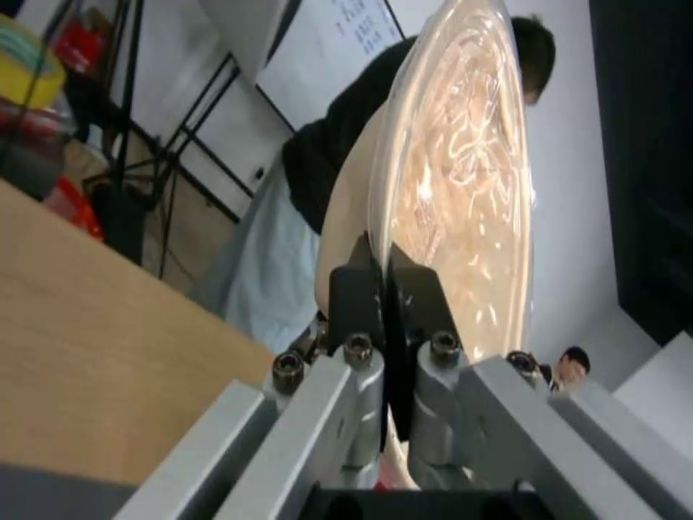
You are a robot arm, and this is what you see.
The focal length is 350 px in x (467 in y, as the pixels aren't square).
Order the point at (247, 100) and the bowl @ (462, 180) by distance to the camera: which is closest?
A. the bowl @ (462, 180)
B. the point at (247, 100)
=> A
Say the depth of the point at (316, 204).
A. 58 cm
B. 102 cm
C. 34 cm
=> B
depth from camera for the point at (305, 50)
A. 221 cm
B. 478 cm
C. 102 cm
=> A
